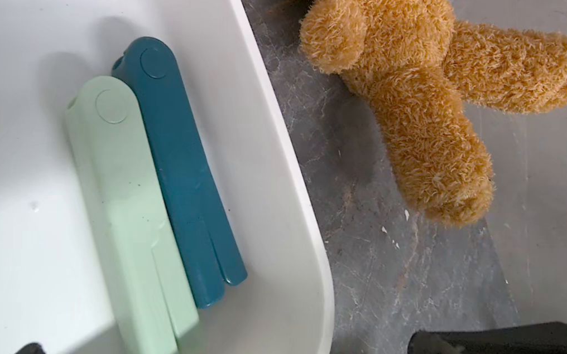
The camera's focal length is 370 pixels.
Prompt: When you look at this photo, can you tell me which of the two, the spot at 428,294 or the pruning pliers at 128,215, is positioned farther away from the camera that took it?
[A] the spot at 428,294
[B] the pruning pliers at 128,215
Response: [A]

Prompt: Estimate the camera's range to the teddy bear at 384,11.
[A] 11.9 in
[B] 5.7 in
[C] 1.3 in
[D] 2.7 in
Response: [A]

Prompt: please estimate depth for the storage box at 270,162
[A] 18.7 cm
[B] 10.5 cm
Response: [A]

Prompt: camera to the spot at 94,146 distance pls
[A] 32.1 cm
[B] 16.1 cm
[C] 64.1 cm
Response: [B]

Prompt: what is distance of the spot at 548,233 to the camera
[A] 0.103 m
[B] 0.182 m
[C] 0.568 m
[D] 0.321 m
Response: [C]

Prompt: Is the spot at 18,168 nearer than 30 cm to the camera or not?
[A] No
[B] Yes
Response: [B]

